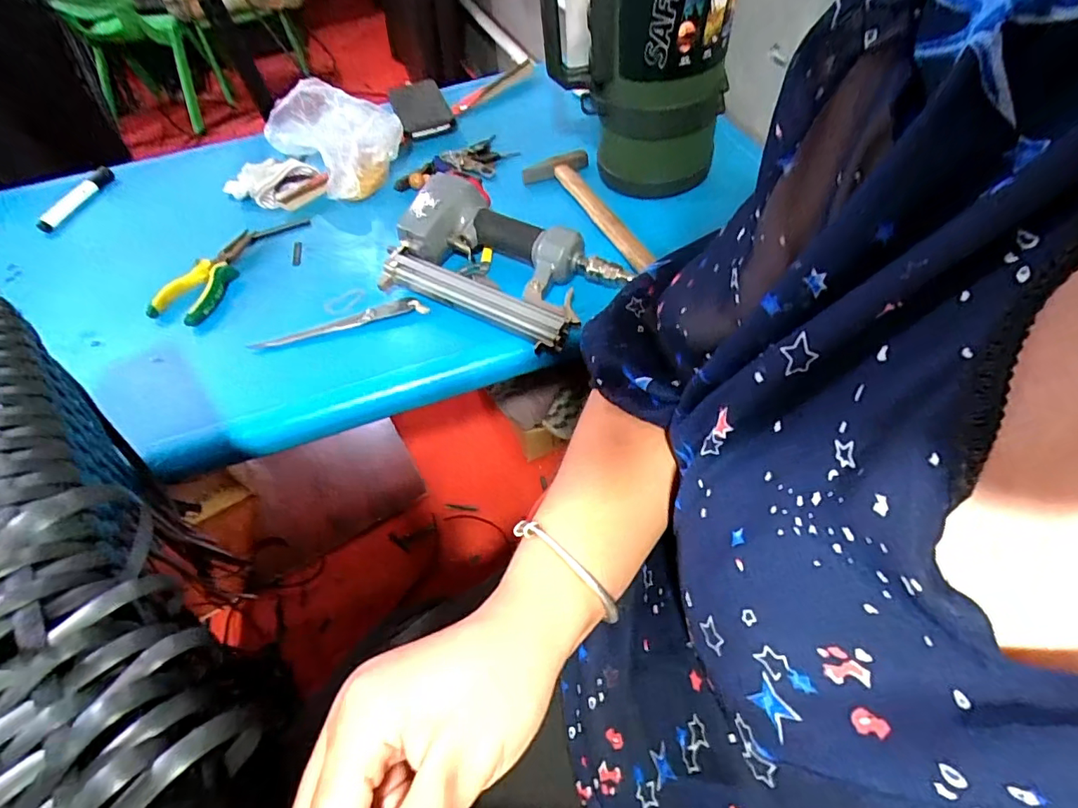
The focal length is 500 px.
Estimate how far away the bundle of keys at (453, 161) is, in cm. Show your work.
Opposite edges: (397, 191), (511, 154)
Actual size parallel to the image plane ≈ 16.4 cm
Size in pixels = √((511 − 397)² + (191 − 154)²) = 120 px
Depth = focal length × actual size / size in pixels = 500 × 16.4 / 120 = 68.3 cm
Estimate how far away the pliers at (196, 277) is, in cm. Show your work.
Opposite edges: (146, 314), (251, 237)
Actual size parallel to the image plane ≈ 15.4 cm
Size in pixels = √((251 − 146)² + (314 − 237)²) = 130 px
Depth = focal length × actual size / size in pixels = 500 × 15.4 / 130 = 59.2 cm
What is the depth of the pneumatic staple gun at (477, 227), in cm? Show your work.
Opposite edges: (416, 193), (630, 279)
Actual size parallel to the image plane ≈ 24.6 cm
Size in pixels = √((630 − 416)² + (279 − 193)²) = 231 px
Depth = focal length × actual size / size in pixels = 500 × 24.6 / 231 = 53.2 cm
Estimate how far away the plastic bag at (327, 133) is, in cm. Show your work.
Opposite edges: (271, 110), (389, 169)
Actual size parallel to the image plane ≈ 18.2 cm
Size in pixels = √((389 − 271)² + (169 − 110)²) = 132 px
Depth = focal length × actual size / size in pixels = 500 × 18.2 / 132 = 68.9 cm
